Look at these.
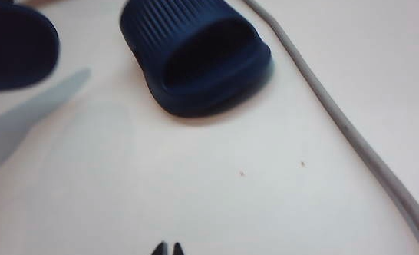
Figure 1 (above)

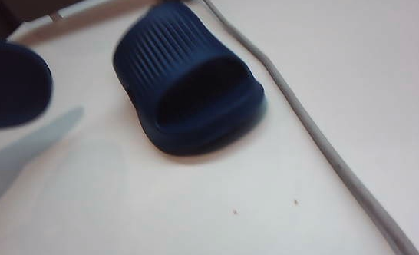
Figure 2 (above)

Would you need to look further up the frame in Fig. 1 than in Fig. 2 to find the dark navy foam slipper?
yes

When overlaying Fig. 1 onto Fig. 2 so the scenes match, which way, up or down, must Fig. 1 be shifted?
down

